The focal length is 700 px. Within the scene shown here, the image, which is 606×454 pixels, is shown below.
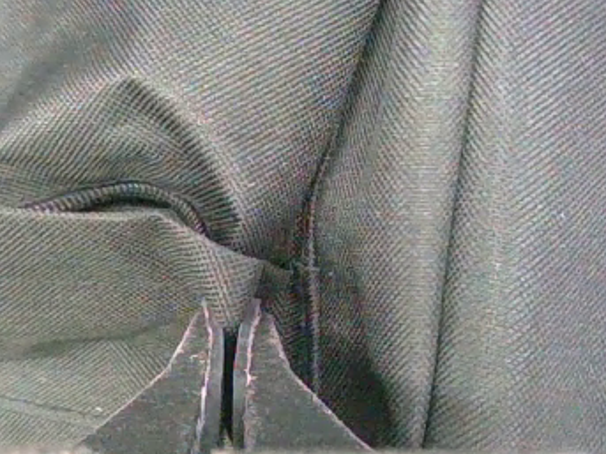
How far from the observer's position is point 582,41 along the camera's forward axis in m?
0.133

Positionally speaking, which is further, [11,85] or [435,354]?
[11,85]

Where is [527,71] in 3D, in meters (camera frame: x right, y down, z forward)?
(0.041, -0.029, 0.130)

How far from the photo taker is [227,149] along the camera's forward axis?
0.458ft

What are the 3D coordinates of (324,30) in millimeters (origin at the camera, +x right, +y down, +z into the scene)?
(4, -39, 140)

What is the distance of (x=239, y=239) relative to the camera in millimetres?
143

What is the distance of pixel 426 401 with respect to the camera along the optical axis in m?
0.126

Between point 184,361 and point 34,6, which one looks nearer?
point 184,361

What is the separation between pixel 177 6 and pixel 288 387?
89 mm

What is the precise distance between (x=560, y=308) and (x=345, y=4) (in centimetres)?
7.2

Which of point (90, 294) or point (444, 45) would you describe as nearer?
point (444, 45)

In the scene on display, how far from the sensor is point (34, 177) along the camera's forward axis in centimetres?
15.1

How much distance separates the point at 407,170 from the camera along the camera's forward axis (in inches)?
5.10

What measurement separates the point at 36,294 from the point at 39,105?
0.139ft

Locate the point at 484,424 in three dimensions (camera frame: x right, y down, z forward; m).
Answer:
(0.033, 0.036, 0.126)

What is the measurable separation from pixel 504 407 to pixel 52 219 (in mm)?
97

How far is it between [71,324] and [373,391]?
0.072 metres

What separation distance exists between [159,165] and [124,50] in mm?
27

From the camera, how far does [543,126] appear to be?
130 millimetres

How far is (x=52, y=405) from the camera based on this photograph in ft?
0.543

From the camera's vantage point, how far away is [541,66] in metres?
0.131
